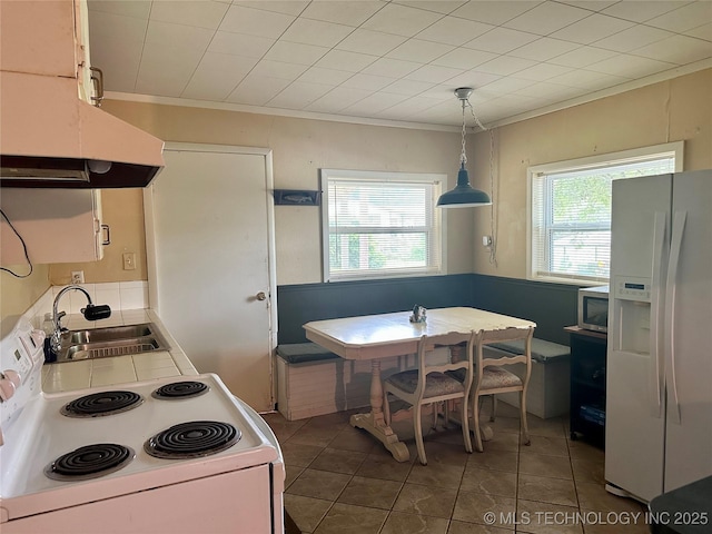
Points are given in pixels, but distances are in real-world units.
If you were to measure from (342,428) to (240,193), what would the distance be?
195 cm

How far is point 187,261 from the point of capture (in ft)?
12.1

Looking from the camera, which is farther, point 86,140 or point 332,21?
point 332,21

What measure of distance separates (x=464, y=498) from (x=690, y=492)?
4.34 ft

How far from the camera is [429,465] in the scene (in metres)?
3.00

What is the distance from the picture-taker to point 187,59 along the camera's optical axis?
109 inches

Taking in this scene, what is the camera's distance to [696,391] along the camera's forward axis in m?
2.22

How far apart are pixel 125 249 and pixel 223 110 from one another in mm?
1264

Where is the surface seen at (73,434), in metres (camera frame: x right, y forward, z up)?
(-0.79, 1.39, -0.47)

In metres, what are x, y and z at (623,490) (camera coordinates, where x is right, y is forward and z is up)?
(1.40, 2.57, -1.16)

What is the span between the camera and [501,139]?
448cm

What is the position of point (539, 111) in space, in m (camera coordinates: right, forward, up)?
(1.50, 4.04, 1.27)

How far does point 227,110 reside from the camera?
377cm

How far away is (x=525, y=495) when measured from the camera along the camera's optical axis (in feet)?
8.68

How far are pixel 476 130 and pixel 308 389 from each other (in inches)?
114

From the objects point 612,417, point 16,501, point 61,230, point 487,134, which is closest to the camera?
point 16,501

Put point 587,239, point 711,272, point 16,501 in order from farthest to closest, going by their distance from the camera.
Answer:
point 587,239
point 711,272
point 16,501

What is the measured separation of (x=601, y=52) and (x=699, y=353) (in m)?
1.71

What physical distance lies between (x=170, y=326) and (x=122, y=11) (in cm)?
219

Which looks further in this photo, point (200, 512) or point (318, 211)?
point (318, 211)

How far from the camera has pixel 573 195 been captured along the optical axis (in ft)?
12.9

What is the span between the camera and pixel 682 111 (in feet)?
10.2
